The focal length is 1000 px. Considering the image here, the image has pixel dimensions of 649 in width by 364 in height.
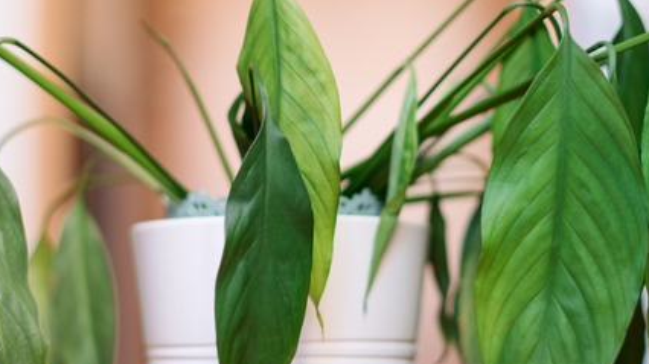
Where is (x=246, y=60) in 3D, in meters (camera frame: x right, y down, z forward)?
(-0.04, -0.07, 0.55)

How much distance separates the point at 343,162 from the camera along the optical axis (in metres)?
3.44

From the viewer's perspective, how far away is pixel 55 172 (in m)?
2.31

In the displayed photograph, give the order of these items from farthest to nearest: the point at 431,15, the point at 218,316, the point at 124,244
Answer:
the point at 431,15 > the point at 124,244 > the point at 218,316

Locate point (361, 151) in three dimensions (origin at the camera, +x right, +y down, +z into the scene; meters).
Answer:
(0.12, -0.10, 3.27)

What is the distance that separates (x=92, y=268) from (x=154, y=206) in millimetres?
2393

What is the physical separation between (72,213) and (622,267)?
42 centimetres

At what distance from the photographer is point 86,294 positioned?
741mm

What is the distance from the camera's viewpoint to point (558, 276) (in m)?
0.51

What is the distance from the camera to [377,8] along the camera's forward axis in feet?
11.0

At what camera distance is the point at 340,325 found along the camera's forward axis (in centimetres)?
61

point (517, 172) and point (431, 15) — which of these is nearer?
point (517, 172)

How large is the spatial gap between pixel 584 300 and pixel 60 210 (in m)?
1.95

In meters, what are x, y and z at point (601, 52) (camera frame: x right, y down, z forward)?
(0.17, -0.08, 0.65)

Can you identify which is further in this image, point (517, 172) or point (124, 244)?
point (124, 244)

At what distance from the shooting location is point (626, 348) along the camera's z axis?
0.64 metres

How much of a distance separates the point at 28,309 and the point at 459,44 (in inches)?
112

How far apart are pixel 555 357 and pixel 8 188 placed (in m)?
0.32

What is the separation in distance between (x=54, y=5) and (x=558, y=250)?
203 cm

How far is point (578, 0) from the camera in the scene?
7.43 feet

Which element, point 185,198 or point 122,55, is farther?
point 122,55

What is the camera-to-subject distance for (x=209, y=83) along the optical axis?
3.29 metres

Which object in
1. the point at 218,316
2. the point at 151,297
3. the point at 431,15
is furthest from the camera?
the point at 431,15
